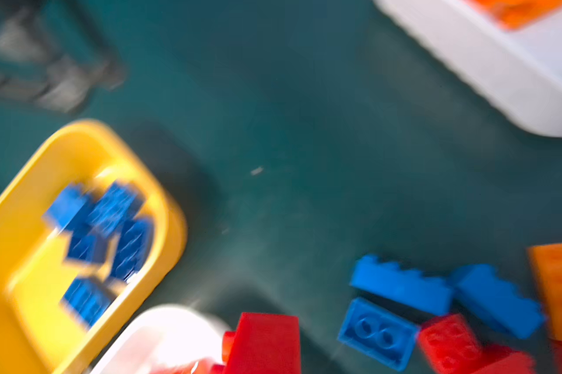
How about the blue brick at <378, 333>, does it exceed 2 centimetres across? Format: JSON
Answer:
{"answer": true}
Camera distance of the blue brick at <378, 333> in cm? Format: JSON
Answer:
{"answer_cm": 22}
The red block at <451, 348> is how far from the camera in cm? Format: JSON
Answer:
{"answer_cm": 21}
